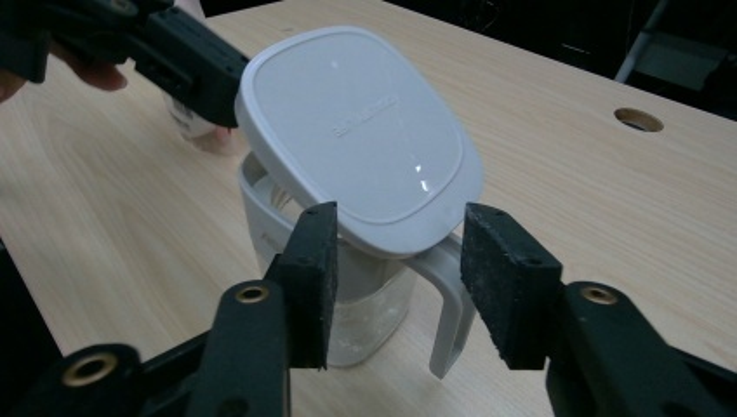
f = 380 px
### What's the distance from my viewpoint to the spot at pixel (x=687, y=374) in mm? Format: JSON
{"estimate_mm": 50}

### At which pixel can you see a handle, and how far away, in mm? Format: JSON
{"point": [447, 304], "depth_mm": 138}

